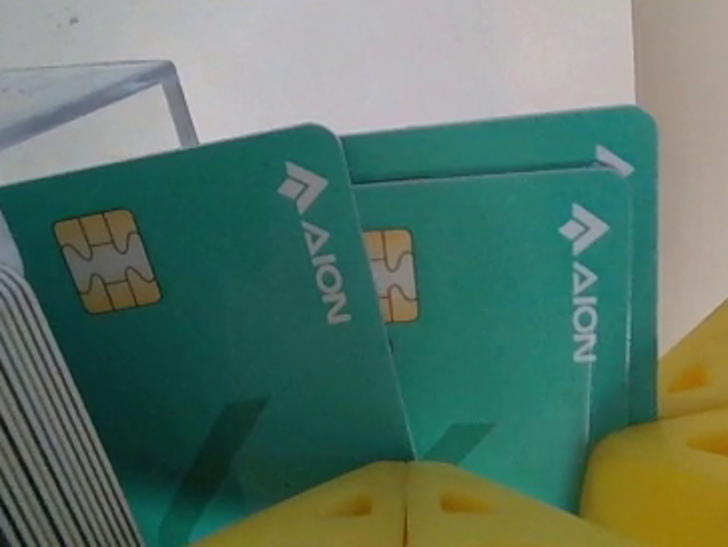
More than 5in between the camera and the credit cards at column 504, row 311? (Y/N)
N

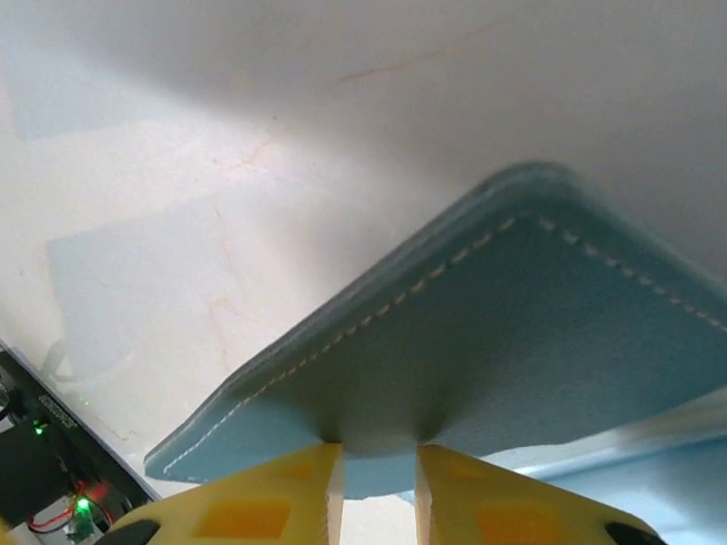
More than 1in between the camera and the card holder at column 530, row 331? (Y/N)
Y

